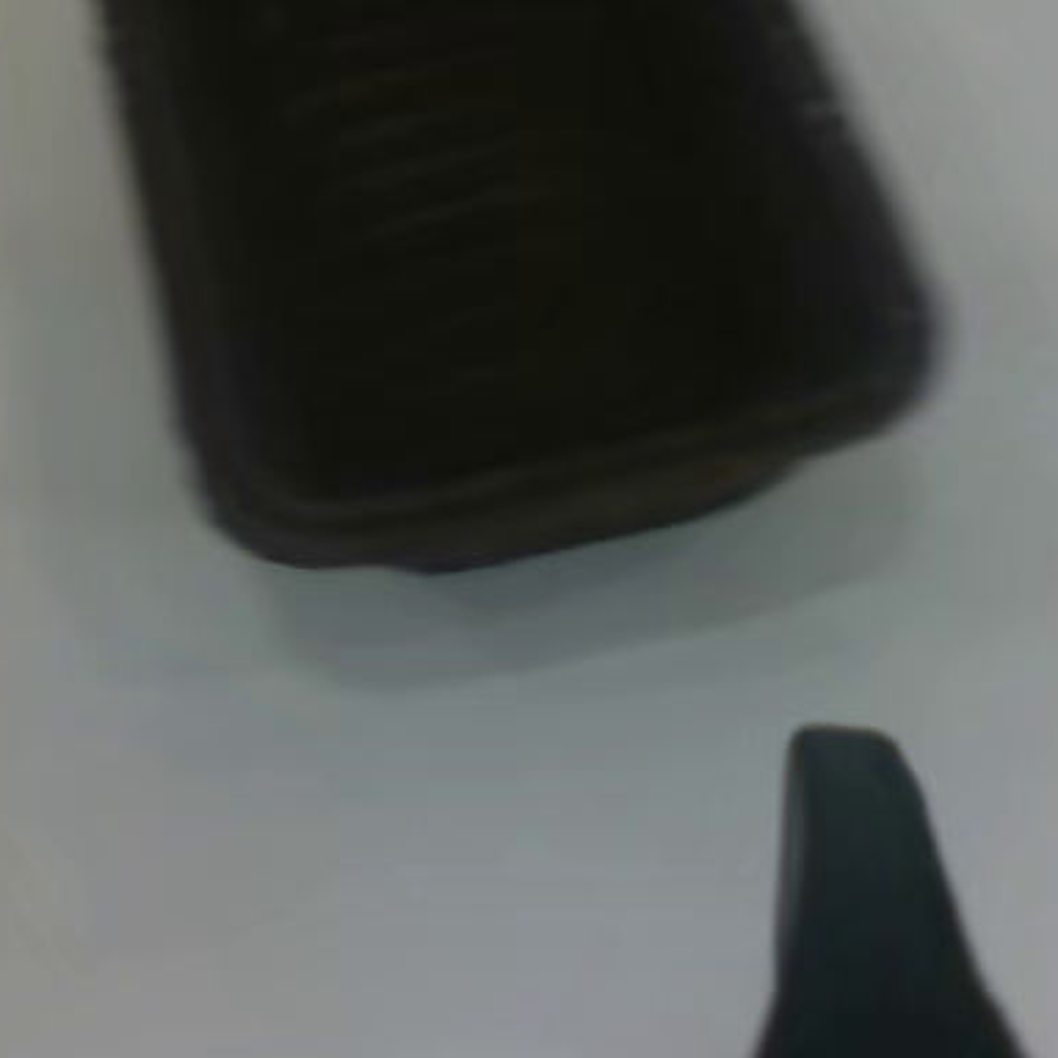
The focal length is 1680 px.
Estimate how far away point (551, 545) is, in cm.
50.0
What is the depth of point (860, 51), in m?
0.607
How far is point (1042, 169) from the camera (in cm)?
58.0
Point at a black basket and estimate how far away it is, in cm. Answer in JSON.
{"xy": [465, 172], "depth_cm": 57.5}
